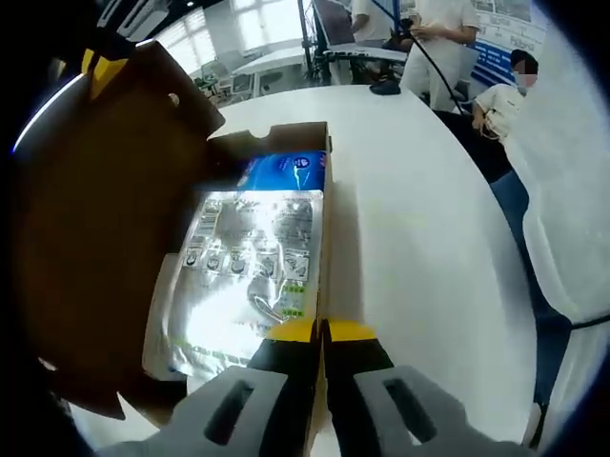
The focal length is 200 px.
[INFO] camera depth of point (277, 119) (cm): 40.5
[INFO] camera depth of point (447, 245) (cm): 19.0
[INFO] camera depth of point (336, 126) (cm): 35.3
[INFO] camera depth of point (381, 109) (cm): 39.1
